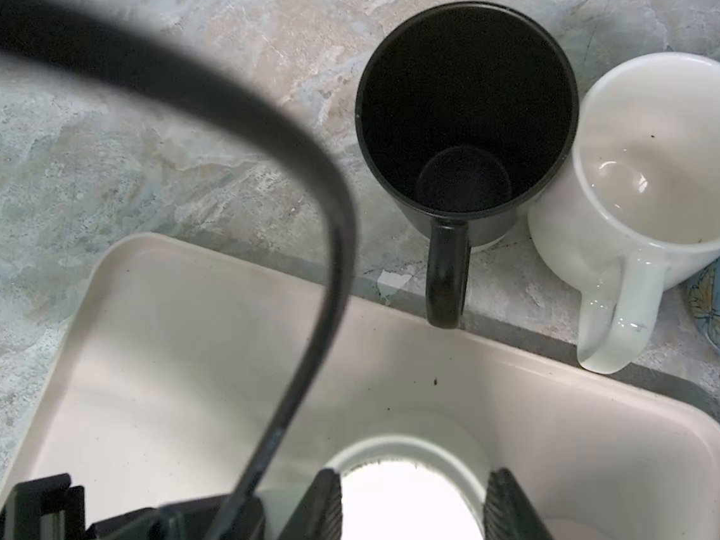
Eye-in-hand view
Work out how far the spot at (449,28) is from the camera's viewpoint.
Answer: Roughly 179 mm.
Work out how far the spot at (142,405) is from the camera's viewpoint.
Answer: Roughly 280 mm.
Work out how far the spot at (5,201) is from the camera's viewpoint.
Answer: Roughly 337 mm.
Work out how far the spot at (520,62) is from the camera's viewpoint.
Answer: Roughly 180 mm.
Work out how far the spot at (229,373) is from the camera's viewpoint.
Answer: Roughly 271 mm.
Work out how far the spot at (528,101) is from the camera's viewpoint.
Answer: Roughly 191 mm.
